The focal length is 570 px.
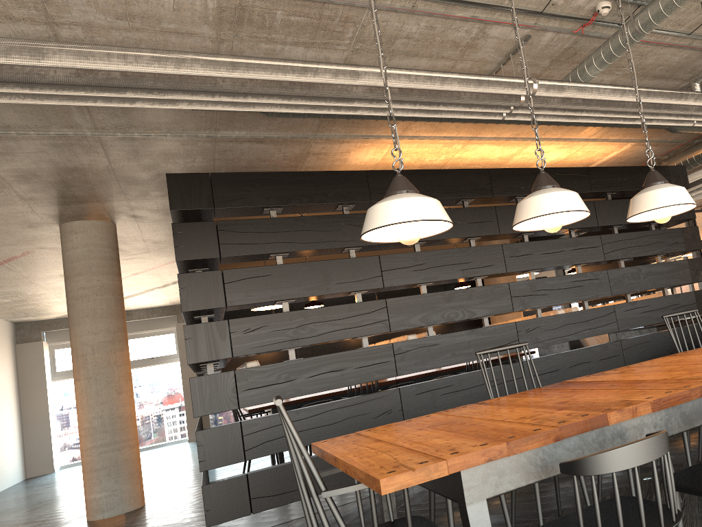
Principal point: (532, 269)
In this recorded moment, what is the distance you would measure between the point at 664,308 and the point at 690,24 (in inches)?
126

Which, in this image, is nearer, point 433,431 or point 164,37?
point 433,431

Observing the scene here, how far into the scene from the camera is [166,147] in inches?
185

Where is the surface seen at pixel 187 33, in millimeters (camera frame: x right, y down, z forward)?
(-1966, -1343, 3248)

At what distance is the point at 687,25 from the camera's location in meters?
4.24

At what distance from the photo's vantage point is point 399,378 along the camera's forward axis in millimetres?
4934

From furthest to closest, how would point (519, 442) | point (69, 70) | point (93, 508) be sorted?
1. point (93, 508)
2. point (69, 70)
3. point (519, 442)

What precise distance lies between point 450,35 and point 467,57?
0.35 meters

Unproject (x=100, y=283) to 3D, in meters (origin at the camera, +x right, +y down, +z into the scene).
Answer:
(-4.61, 0.15, 6.09)

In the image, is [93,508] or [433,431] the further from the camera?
[93,508]

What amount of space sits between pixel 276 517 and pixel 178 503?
2.37 meters

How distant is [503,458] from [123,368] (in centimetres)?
619

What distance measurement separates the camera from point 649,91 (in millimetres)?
4469

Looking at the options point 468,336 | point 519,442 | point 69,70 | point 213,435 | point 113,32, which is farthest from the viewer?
point 468,336

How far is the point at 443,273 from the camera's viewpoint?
525 centimetres

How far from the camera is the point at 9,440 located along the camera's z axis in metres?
10.5

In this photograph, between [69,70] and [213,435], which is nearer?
[69,70]

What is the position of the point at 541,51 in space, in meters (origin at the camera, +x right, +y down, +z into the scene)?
(0.07, -1.61, 4.23)

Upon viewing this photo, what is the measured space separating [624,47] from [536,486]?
2813mm

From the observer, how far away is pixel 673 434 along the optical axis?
203cm

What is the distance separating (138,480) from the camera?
6.05 m

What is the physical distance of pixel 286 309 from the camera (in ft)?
15.3

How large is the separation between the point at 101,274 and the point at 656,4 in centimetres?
621
